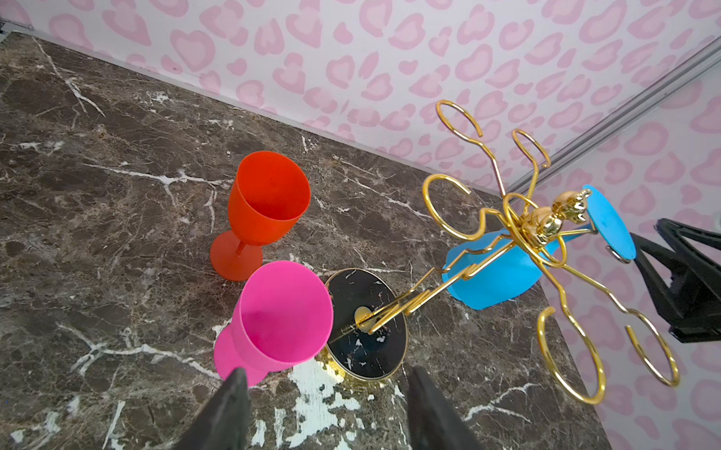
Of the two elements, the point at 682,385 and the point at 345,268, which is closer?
the point at 345,268

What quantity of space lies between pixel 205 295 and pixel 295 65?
41.8 cm

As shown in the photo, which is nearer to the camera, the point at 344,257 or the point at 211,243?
the point at 211,243

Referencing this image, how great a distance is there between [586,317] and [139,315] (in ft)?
3.023

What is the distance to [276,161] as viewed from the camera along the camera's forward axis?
34.3cm

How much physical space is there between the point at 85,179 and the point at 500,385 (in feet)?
2.355

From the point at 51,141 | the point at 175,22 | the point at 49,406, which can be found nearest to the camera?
the point at 49,406

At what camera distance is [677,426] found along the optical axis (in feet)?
2.199

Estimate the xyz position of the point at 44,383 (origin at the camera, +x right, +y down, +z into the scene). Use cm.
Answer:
(-30.2, 14.2, 27.0)

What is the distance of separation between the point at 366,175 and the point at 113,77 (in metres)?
0.486

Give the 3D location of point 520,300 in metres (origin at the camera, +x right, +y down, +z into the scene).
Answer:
(0.349, 0.155, 0.747)

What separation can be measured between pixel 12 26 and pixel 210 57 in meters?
0.294

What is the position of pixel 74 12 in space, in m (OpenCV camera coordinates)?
(-0.452, -0.315, 0.426)

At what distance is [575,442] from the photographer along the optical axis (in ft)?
2.046

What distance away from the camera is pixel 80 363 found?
0.291m

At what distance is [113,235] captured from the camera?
0.356 metres

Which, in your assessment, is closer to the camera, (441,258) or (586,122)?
(441,258)

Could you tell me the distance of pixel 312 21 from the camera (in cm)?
50.9

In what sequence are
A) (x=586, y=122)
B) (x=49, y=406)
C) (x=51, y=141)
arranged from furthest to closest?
(x=586, y=122)
(x=51, y=141)
(x=49, y=406)

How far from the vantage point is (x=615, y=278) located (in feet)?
2.552

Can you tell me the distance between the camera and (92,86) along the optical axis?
42.7 centimetres

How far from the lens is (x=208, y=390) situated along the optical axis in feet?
1.126

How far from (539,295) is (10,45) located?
109.5 centimetres
